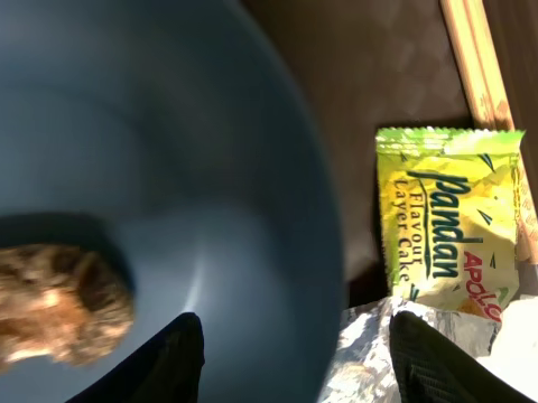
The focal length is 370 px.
Looking down the gripper's axis, how far ahead of the tips is the yellow-green packet located at [447, 178]?
Answer:
Only counting the approach direction, the yellow-green packet located at [447, 178] is forward of the fingertip plane by 2.4 inches.
Point the gripper at the yellow-green packet located at [447, 178]: going by the camera picture, up or down?
Answer:
In the camera picture, the jaws need to travel toward the yellow-green packet located at [447, 178] by going up.
Lateral offset, tool tip to the yellow-green packet located at [447, 178]?
Answer:
In the left-right direction, the yellow-green packet located at [447, 178] is displaced from the claw by 2.4 inches right.
